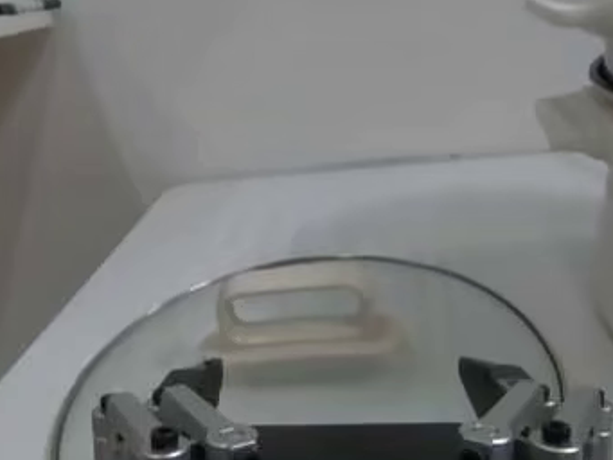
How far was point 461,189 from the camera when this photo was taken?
575mm

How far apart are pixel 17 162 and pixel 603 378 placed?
2.187 ft

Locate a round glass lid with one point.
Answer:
(306,315)

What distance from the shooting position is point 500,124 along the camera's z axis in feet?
2.090

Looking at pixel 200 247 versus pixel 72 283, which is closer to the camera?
pixel 200 247

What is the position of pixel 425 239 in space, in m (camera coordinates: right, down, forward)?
(0.098, 0.008, 0.488)

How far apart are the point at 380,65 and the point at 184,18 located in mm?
215

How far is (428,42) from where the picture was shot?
0.612 m

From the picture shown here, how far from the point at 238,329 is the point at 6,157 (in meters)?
0.521

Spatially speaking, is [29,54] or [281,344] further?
[29,54]

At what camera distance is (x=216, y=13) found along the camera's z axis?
0.624 m

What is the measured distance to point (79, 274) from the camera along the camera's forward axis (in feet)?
2.512

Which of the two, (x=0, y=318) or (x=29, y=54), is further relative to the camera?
(x=0, y=318)

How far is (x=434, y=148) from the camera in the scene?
0.655m

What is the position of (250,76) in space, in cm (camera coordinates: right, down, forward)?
(-6.1, -16.8, 64.6)

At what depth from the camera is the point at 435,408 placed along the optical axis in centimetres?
31.0

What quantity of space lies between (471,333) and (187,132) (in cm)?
43.3

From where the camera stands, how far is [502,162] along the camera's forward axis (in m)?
0.627
